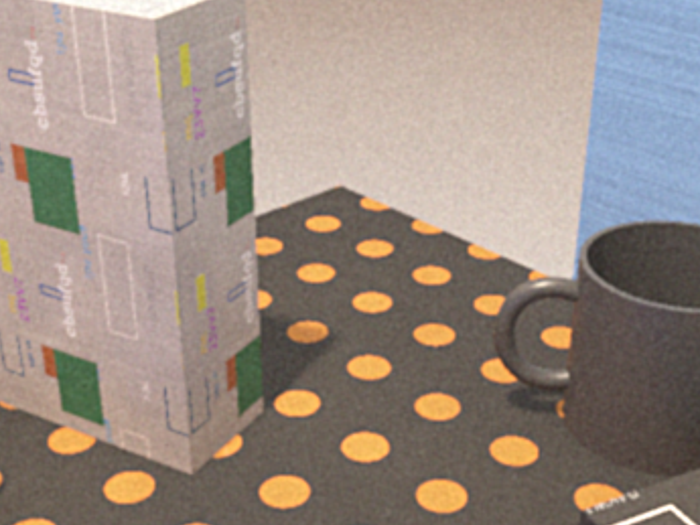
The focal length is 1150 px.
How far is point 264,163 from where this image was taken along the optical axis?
2.431m

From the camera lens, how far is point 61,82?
46.0cm

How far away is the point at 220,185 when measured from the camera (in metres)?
0.485

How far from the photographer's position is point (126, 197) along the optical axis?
0.468m

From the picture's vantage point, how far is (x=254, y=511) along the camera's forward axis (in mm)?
497

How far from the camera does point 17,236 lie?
20.17 inches

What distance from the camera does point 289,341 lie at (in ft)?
2.049

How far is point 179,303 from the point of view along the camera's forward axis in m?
0.479
